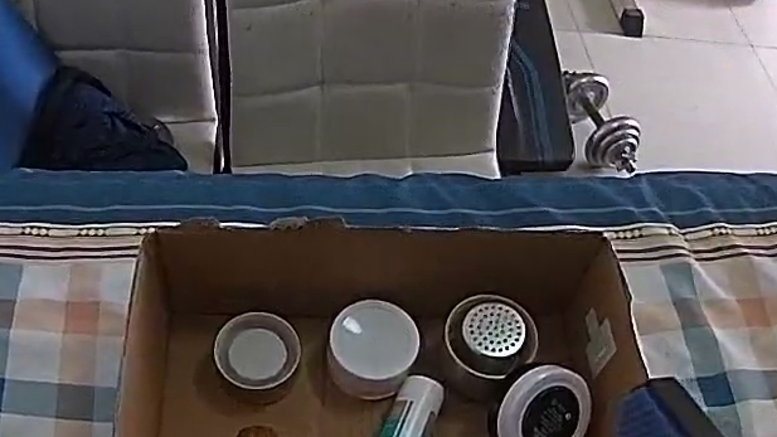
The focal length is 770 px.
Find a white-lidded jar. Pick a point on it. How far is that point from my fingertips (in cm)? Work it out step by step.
Where the fingertips would meet: pixel (293, 355), depth ≈ 13.1 cm
White-lidded jar: pixel (372, 348), depth ≈ 49.8 cm
Forward = object depth − fingertip depth = 49.8 − 13.1 = 36.7 cm
Right of the fingertips ≈ 5.1 cm
Down from the fingertips ≈ 9.4 cm
Distance = √(forward² + right² + down²) = √(36.7² + 5.1² + 9.4²) = 38.2 cm
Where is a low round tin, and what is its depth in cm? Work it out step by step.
Pixel: (258, 354)
Edges: (214, 365), (298, 341)
Size in the image = √((298 − 214)² + (365 − 341)²) = 87 px
True size ≈ 5.8 cm
Distance = focal length × true size / size in the image = 770 × 5.8 / 87 = 51.3 cm
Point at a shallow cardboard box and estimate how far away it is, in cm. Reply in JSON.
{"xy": [155, 272], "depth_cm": 49.5}
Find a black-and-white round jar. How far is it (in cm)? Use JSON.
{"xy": [542, 413], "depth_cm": 45.0}
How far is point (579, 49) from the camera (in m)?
1.818
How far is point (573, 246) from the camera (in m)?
0.497
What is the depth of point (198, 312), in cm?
54.3
